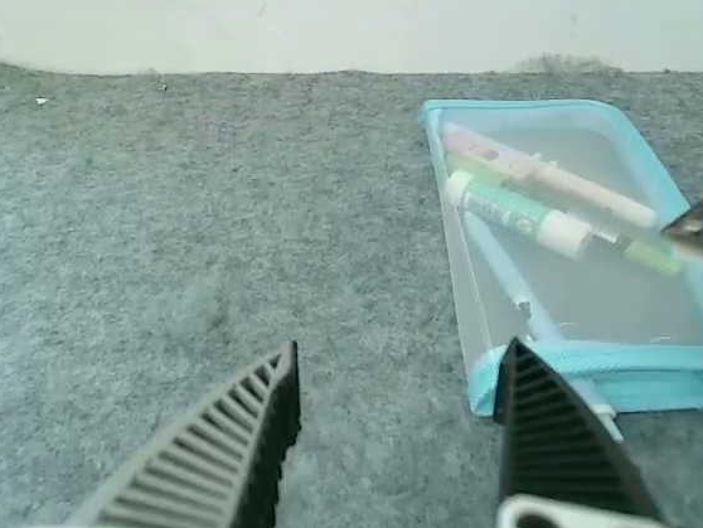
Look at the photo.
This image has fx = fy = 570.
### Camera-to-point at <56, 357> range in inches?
10.1

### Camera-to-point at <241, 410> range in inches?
4.1

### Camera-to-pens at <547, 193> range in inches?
12.0

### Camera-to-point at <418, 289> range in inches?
10.5

